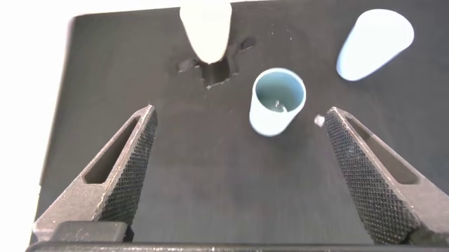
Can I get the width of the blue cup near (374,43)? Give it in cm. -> I'd estimate 7.7 centimetres.
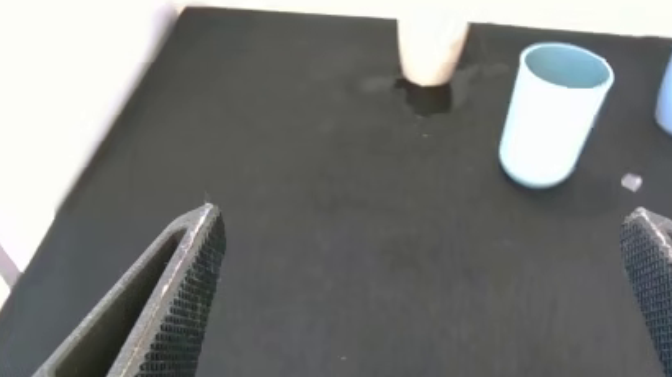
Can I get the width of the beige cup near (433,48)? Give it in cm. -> I'd estimate 6.5 centimetres.
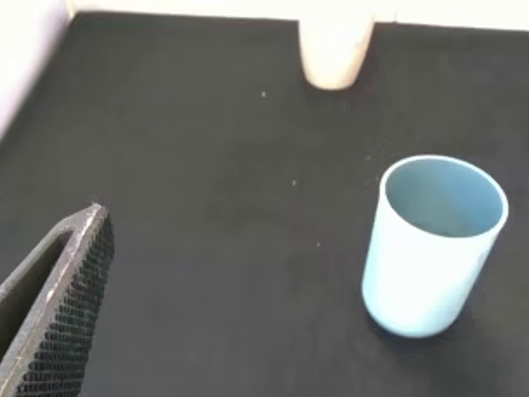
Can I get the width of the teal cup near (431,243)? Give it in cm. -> I'd estimate 6.6 centimetres.
